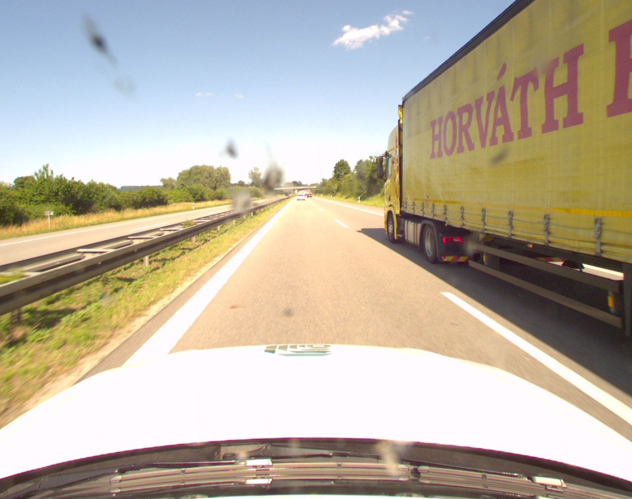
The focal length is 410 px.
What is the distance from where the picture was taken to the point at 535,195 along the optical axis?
4.96 meters

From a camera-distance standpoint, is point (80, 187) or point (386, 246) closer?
point (386, 246)

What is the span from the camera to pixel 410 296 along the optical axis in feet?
20.1

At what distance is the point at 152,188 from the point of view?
64.9 meters

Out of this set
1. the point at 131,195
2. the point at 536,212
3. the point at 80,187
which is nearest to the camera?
the point at 536,212

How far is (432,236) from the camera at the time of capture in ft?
29.2

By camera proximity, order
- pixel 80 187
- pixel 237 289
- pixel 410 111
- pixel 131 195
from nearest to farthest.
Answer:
pixel 237 289, pixel 410 111, pixel 80 187, pixel 131 195

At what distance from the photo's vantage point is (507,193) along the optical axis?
5.58 metres

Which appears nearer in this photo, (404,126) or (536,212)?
(536,212)

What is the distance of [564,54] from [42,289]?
623 cm

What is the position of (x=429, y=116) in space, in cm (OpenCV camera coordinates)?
(241, -279, 844)

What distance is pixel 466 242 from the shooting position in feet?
23.0

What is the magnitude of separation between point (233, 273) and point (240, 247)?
3.78 meters

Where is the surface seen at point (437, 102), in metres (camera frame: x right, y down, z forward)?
(2.45, -2.94, 8.01)

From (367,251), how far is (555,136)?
21.1 feet

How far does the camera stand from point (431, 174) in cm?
841

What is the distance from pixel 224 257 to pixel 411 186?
193 inches

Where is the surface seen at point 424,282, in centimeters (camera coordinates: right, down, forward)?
(180, 51, 705)

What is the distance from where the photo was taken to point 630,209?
360 centimetres

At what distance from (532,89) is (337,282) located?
13.1ft

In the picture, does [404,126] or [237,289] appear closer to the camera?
[237,289]

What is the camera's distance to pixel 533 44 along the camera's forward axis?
190 inches

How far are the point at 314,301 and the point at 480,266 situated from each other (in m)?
3.14
